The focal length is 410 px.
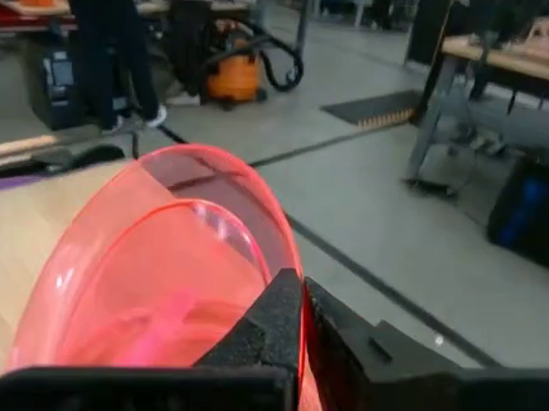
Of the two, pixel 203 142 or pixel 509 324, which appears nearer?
pixel 509 324

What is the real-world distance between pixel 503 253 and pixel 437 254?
1.156 feet

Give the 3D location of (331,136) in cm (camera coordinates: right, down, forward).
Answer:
(39.7, -48.4, 288.6)

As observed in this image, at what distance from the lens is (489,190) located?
8.330 ft

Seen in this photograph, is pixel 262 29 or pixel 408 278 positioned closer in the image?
pixel 408 278

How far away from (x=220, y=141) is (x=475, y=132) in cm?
150.5

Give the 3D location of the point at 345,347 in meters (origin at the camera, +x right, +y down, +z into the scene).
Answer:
(0.011, 0.023, 0.066)

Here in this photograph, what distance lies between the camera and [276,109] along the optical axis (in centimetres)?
318.2

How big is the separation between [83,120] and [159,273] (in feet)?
9.085

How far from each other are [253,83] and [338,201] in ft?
4.507

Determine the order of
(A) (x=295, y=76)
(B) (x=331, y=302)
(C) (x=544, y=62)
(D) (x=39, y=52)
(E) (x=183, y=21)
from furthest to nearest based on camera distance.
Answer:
(A) (x=295, y=76), (E) (x=183, y=21), (D) (x=39, y=52), (C) (x=544, y=62), (B) (x=331, y=302)

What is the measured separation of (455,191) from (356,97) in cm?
153.6

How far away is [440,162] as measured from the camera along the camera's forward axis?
2692mm

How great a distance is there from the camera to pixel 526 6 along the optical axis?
2.151 m

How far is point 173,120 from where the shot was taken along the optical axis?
109.91 inches

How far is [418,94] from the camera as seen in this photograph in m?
3.949

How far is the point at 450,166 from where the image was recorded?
2.677 metres

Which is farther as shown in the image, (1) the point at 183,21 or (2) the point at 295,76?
(2) the point at 295,76

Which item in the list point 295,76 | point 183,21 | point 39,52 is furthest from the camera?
point 295,76

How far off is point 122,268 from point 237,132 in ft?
8.698

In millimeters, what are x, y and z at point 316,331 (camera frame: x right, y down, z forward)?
(9, 26, 85)

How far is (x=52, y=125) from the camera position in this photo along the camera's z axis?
8.202ft

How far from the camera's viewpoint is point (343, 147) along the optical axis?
277.8 cm
